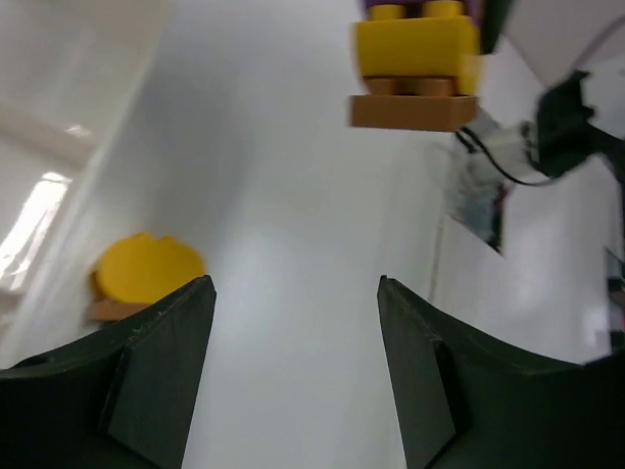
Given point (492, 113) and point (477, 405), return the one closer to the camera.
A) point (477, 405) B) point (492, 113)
A) point (477, 405)
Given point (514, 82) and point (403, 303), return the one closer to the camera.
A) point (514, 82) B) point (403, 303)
B) point (403, 303)
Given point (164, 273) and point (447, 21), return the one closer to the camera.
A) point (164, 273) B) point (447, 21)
B) point (447, 21)
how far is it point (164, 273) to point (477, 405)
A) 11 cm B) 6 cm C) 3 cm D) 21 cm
D) 21 cm
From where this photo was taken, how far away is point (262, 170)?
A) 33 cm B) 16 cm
A) 33 cm
